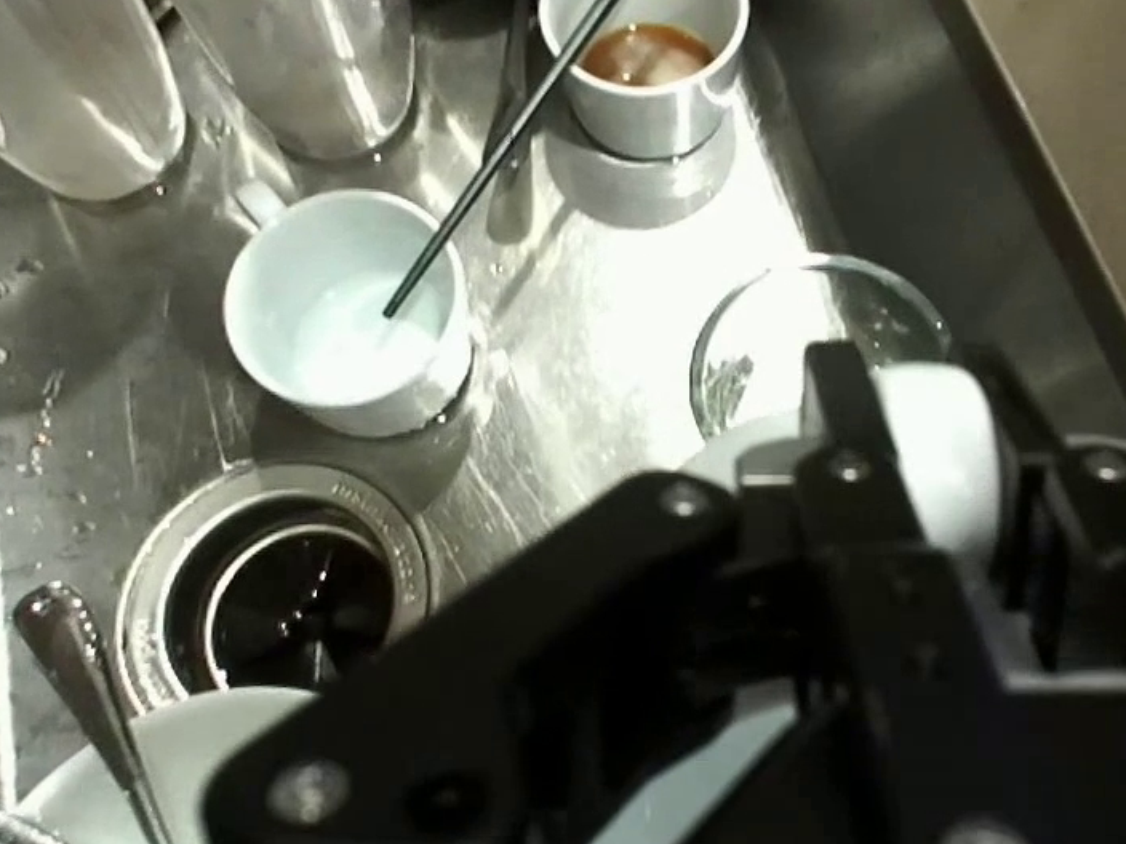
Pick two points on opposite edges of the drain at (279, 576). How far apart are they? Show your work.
Real size ≈ 11.7 cm
Edge pixels: (121, 598), (422, 558)
Apparent size = sqrt((422 - 121)^2 + (598 - 558)^2) = 304 px
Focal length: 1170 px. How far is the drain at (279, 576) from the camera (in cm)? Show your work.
Depth = focal length * real size / apparent size = 1170 * 11.7 / 304 = 45.0 cm
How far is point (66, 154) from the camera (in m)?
0.48
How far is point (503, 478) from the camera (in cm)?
48.9
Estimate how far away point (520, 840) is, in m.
0.09
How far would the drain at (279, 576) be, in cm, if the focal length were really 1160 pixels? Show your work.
Depth = focal length * real size / apparent size = 1160 * 11.7 / 304 = 44.6 cm
